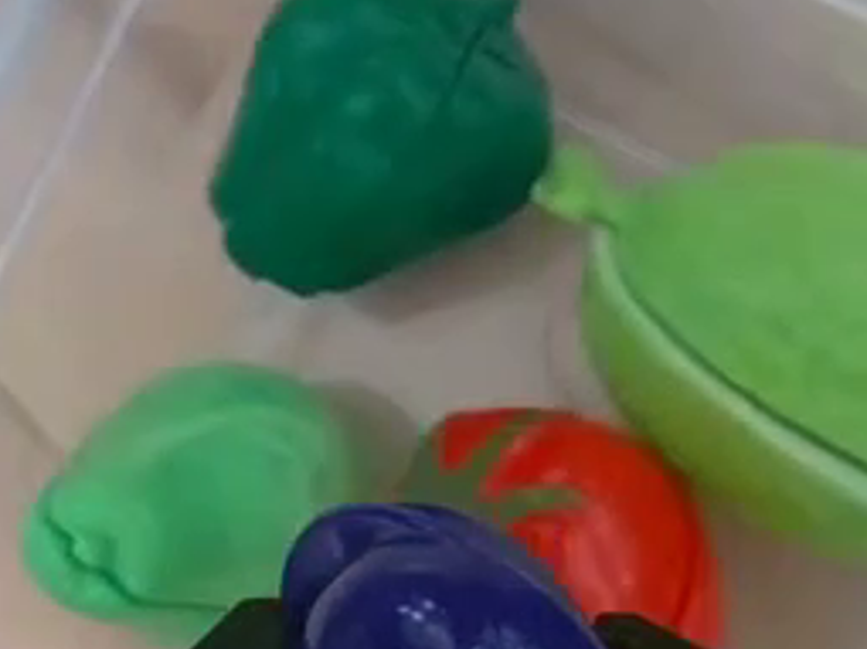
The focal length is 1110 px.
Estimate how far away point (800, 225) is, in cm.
13.5
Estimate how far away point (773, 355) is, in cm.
13.4
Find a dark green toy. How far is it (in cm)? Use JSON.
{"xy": [392, 134], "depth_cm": 15.3}
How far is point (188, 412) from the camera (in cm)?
16.4
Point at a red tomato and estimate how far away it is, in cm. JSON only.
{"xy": [545, 474], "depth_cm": 14.3}
